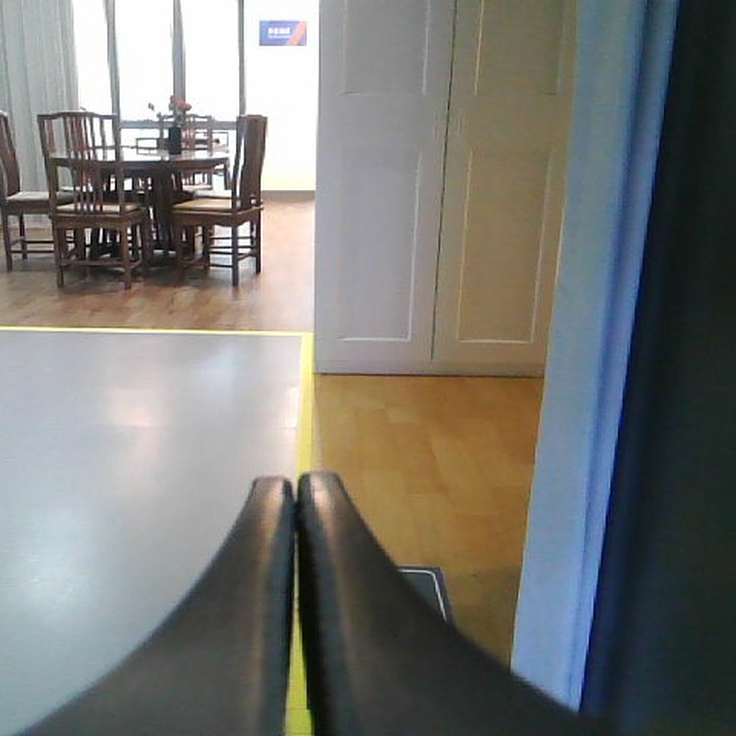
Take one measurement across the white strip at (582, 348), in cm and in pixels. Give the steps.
Physical size ~ 10.2 cm
Edge pixels: (549, 344), (628, 354)
Size in pixels = sqrt((628 - 549)**2 + (354 - 344)**2) = 80 px
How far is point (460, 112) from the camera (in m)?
2.676
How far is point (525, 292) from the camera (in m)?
2.879
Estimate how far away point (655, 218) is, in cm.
101.3
